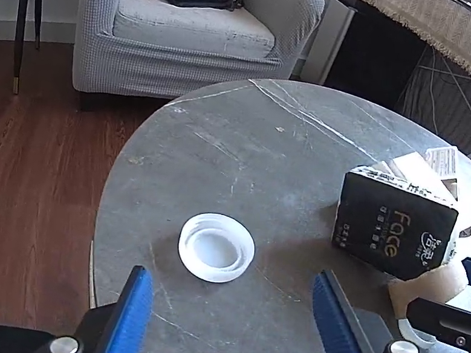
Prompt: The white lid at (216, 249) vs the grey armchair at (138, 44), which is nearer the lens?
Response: The white lid

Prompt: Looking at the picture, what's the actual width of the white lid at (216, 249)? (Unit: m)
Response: 0.041 metres

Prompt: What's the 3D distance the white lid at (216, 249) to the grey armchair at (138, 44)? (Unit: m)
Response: 0.891 metres

